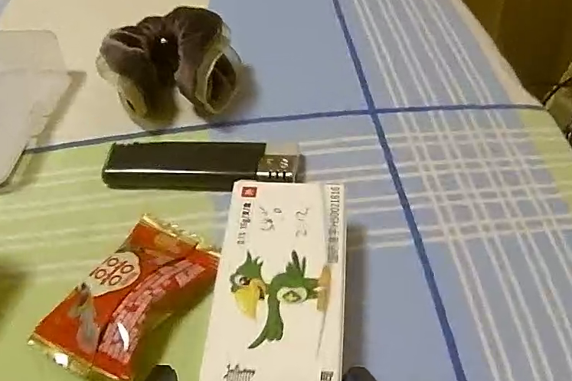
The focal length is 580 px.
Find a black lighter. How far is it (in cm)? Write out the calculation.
Location: (199, 167)
Edge pixels: (104, 163), (302, 169)
Size in pixels = √((302 − 104)² + (169 − 163)²) = 198 px
True size ≈ 8.4 cm
Depth = focal length × true size / size in pixels = 580 × 8.4 / 198 = 24.6 cm
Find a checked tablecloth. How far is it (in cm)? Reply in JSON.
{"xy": [490, 249], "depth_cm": 21.0}
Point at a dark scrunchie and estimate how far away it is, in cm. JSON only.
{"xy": [168, 66], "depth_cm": 24.9}
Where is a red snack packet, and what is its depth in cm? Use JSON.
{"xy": [122, 303], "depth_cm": 18.7}
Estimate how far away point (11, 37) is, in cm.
32.2
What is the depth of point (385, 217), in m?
0.222
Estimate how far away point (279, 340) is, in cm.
14.4
